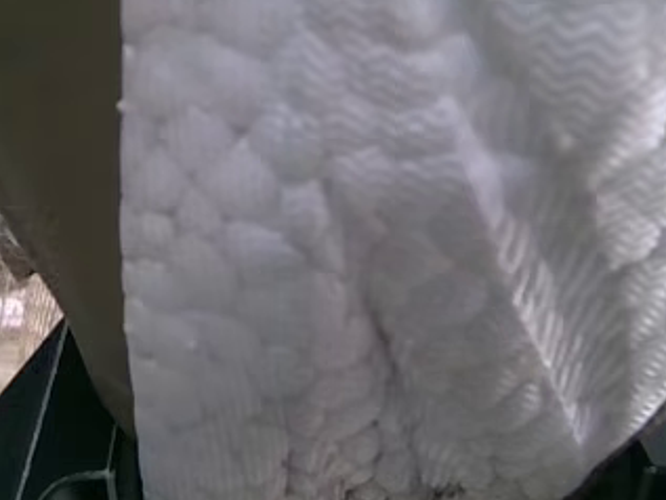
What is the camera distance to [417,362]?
0.060m

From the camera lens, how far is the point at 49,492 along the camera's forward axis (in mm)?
61

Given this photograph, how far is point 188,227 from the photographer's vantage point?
0.197 ft

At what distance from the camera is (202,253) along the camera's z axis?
59 mm

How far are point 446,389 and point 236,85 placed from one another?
0.090 ft

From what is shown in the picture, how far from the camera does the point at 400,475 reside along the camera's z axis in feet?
0.218

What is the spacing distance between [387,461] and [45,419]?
0.028 meters

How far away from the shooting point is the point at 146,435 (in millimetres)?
60

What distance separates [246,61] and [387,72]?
1.1cm

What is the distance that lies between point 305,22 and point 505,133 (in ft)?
0.057

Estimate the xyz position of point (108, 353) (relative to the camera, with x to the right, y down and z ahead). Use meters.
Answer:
(-0.018, 0.008, 0.063)

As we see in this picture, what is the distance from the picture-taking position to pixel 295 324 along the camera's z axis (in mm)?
58

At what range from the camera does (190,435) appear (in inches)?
2.36

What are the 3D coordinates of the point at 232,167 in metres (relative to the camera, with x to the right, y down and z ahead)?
(-0.008, -0.006, 0.062)

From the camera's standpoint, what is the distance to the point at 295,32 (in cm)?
6.0

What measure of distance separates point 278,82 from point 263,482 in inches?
1.20

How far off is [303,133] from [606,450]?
0.034 metres

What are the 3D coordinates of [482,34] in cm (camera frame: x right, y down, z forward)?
(1.1, -1.6, 6.1)
